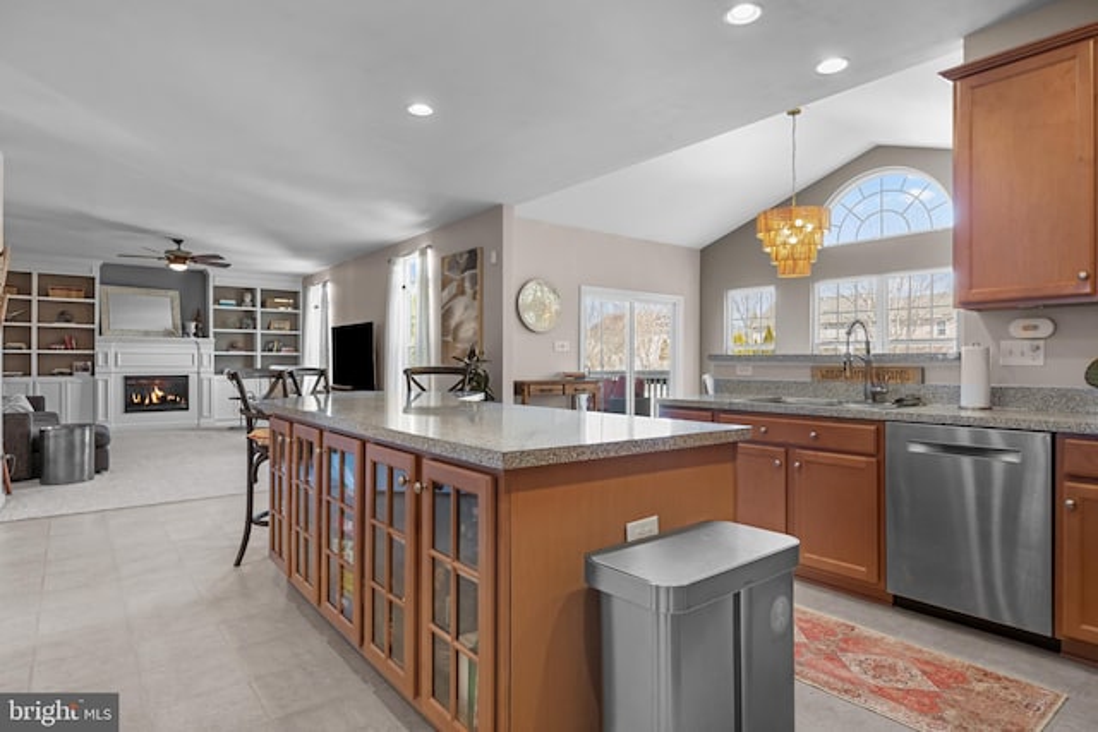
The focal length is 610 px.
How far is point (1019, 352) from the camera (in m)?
2.771
